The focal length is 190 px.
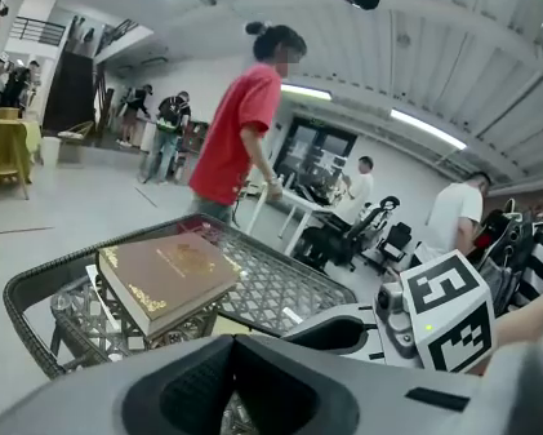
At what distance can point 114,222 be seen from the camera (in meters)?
1.368

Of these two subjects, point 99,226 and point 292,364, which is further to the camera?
point 99,226

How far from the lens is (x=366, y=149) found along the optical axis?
14.643ft

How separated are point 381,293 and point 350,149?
5043 mm

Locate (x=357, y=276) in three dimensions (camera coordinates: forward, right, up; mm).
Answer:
(3111, 1464, -953)

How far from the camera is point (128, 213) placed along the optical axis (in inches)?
64.28

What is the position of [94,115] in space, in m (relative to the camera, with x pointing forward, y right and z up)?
(3.744, -4.715, 3.069)

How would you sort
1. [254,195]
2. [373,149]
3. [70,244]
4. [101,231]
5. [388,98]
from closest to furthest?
[70,244]
[101,231]
[388,98]
[373,149]
[254,195]

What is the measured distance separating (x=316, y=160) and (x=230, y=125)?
175.42 inches

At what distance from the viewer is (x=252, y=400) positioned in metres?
0.073

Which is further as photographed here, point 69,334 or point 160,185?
point 160,185

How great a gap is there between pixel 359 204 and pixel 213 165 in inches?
82.40

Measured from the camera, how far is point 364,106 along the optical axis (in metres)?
3.508

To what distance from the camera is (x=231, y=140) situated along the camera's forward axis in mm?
736

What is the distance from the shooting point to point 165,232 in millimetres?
440

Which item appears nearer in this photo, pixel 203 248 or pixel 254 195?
pixel 203 248

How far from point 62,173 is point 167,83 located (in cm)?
353.4

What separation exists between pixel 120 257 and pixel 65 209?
1836 mm

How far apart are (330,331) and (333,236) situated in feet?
6.396

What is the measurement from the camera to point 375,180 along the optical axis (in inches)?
172.90

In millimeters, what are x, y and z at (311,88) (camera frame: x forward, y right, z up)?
(3101, 750, 2203)

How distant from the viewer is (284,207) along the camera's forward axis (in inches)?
195.13

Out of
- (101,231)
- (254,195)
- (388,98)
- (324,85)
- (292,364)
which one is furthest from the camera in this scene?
(254,195)
